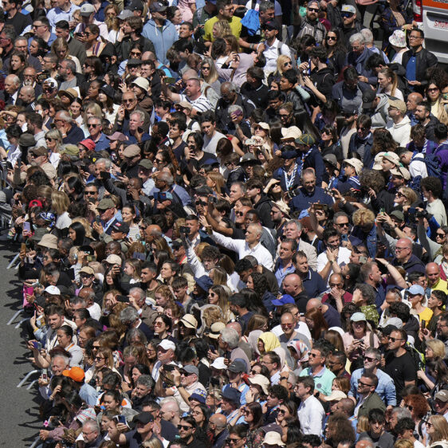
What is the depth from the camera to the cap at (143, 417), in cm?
8595.1
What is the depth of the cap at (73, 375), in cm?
9141.5
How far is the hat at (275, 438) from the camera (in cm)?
8927.9
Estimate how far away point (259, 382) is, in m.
87.142
